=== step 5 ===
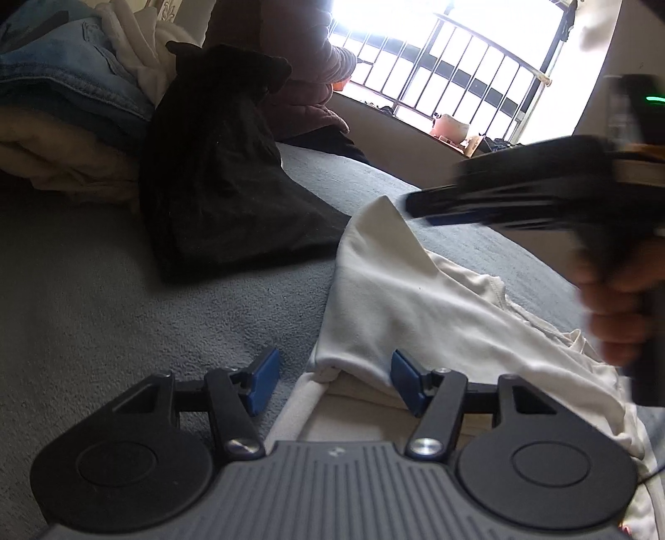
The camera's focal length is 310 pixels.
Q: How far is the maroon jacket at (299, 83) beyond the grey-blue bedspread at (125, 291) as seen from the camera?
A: 41.1 cm
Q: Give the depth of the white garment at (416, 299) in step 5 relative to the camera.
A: 20.7 cm
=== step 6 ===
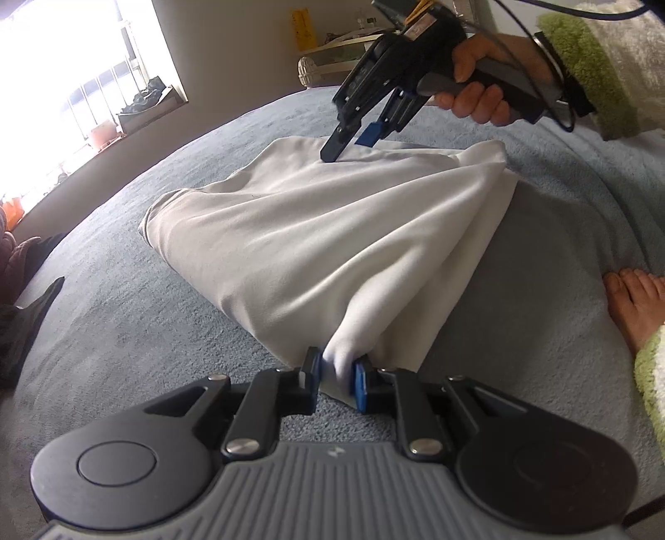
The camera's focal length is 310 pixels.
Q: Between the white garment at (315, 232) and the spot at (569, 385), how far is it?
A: 17.0 cm
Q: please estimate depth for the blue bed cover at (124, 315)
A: 25.2 cm
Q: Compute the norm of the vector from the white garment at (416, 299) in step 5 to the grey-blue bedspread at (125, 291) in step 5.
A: 18.2 cm
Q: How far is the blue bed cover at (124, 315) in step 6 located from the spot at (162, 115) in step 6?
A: 150.9 cm
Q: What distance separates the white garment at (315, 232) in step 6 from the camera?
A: 18.7 cm
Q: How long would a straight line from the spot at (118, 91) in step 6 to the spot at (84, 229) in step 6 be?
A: 170.4 cm
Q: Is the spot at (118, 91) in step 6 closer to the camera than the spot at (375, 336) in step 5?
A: no
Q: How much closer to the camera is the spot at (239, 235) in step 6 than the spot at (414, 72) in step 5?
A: 148.5 cm
